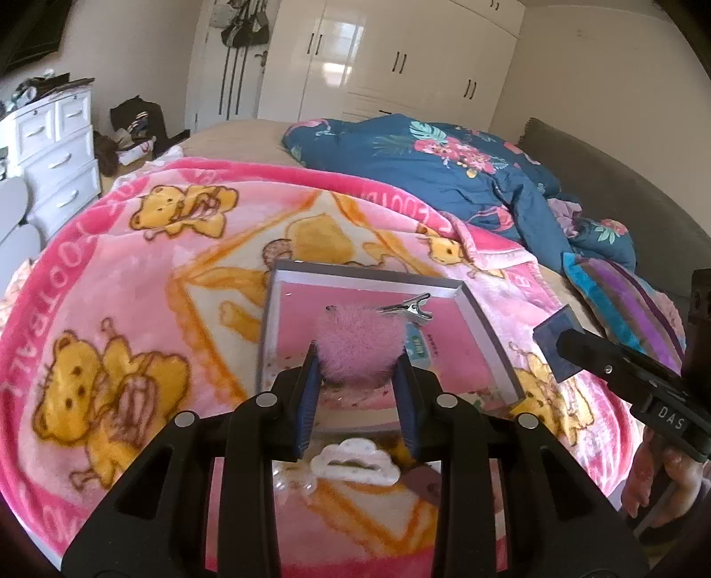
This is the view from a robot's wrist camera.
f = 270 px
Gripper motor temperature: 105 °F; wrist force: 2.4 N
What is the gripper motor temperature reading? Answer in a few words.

105 °F

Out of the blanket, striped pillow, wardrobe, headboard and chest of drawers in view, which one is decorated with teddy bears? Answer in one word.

Blanket

The pink bear blanket near (133, 276) and point (372, 254): which of them is farther from the lens?

Point (372, 254).

Which is further off, the grey-rimmed box near (484, 320) or the fluffy pink pompom clip near (355, 351)?

The grey-rimmed box.

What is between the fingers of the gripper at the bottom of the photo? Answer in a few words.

A fluffy pink pompom clip

Say the depth of point (488, 165). I need it in centimetres.

60.2 cm.

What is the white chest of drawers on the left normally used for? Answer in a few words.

Storing clothes and belongings

